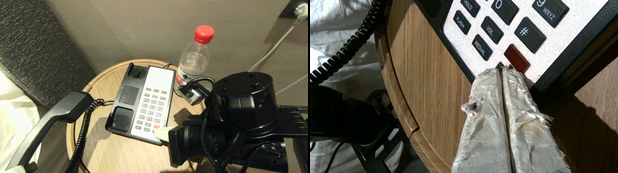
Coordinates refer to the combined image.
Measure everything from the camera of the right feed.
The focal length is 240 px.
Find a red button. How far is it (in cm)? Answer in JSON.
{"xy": [516, 58], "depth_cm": 12.9}
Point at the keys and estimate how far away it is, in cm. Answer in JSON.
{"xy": [505, 8], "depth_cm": 12.9}
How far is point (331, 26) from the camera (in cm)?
42.6
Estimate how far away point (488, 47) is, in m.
0.141
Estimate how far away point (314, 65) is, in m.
0.515
